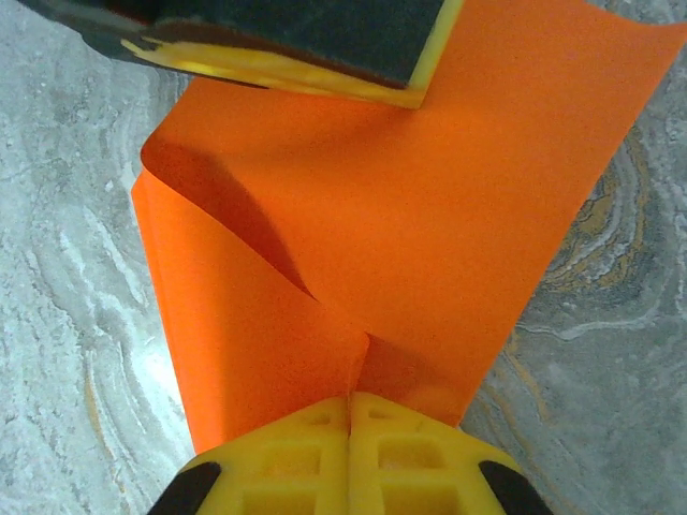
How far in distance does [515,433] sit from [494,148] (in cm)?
6.4

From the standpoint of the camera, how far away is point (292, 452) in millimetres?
72

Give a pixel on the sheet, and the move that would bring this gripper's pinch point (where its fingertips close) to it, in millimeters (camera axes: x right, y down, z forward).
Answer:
(430, 215), offset (19, -45, 4)

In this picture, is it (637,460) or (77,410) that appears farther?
(77,410)

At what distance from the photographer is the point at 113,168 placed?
0.116 meters

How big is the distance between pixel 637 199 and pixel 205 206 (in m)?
0.102

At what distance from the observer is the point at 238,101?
0.363ft

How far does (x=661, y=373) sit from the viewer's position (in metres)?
0.087

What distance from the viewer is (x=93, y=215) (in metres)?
0.115

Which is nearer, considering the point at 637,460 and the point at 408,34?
the point at 408,34

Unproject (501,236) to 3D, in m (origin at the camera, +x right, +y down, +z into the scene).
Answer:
(0.035, -0.005, 0.094)

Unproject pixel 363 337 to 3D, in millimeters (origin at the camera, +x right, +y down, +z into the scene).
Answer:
(4, 18, 97)

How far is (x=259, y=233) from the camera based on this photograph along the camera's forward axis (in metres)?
0.105

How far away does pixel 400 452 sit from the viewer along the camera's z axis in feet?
0.236

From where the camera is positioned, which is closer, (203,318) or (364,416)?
(364,416)

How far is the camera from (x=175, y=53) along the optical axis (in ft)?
0.208

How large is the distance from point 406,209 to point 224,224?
0.046 meters

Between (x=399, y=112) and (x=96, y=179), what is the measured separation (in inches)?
3.37
